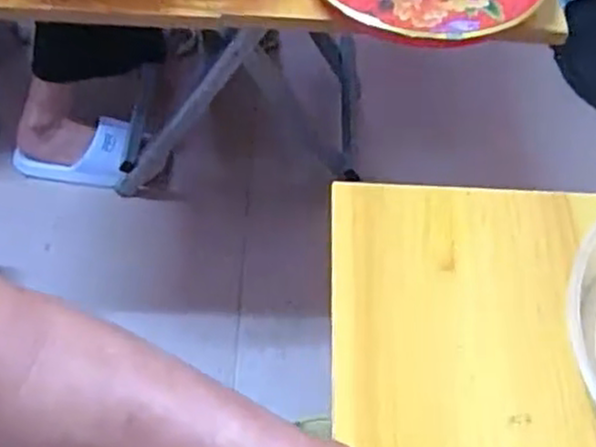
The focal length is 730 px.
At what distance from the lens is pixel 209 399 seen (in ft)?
1.215

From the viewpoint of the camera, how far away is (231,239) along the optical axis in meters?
1.102

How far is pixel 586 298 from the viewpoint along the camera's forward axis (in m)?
0.464

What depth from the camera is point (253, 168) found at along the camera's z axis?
1140 mm

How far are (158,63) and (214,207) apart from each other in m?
0.231

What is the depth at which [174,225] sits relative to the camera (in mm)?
1119

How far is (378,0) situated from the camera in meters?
0.621

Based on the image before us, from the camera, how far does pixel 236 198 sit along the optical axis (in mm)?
1132

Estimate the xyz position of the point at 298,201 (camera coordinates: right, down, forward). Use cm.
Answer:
(0.3, -3.6, 112.4)

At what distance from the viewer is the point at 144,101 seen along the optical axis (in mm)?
1110

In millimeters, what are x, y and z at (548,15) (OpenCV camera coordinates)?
(212, -176, 600)

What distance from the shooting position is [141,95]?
110.0 cm

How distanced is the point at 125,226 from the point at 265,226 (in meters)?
0.215

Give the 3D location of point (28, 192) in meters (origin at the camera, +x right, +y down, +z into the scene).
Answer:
(-0.413, -0.050, 1.137)
